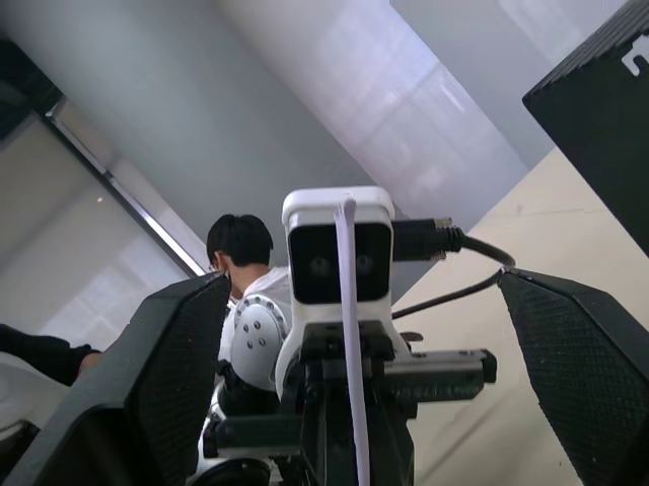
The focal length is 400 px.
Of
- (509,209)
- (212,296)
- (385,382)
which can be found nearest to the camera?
(212,296)

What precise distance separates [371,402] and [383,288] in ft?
0.15

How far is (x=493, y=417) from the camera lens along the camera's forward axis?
0.29 metres

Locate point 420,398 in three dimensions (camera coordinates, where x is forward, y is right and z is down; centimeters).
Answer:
(15.3, 3.7, 6.1)

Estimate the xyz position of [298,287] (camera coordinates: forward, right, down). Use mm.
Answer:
(168, -11, 20)

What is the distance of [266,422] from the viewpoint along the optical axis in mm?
157

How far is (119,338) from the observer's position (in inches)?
2.61

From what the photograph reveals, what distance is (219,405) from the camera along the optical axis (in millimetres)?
291

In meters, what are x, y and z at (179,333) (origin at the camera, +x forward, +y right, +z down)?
(0.071, -0.026, 0.017)

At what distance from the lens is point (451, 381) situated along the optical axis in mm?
153

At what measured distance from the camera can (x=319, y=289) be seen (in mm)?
168

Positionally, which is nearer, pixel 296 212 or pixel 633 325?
pixel 633 325

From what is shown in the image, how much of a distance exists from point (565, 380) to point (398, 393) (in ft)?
0.28

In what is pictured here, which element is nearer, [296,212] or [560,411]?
[560,411]

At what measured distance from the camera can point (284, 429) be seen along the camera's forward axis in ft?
0.51

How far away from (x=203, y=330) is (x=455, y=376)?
10.8 cm

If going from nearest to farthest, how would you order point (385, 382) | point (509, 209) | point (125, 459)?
point (125, 459), point (385, 382), point (509, 209)

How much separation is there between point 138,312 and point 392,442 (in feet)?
0.29

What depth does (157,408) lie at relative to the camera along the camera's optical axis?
6.2 cm

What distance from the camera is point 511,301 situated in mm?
98

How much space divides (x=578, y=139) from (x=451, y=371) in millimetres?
109

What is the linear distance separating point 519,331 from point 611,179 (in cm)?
11.5
